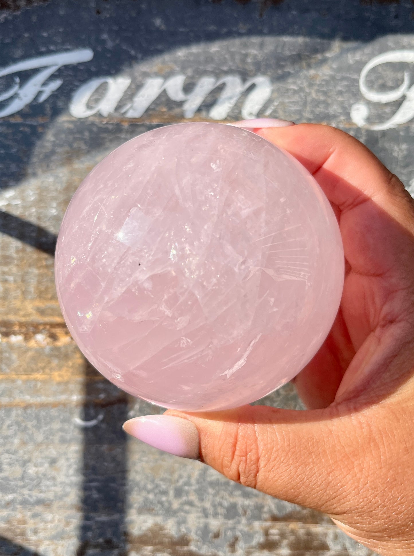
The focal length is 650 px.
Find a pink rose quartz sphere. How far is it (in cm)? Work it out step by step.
Position in the image: (200, 267)
Endpoints: (62, 225), (336, 310)
Apparent size = √((336 − 62)² + (310 − 225)²) = 287 px
True size ≈ 8.3 cm
Depth = focal length × true size ÷ apparent size = 650 × 8.3 ÷ 287 = 18.8 cm
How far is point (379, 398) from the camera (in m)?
0.222
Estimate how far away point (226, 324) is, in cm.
18.4
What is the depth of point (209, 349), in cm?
18.6
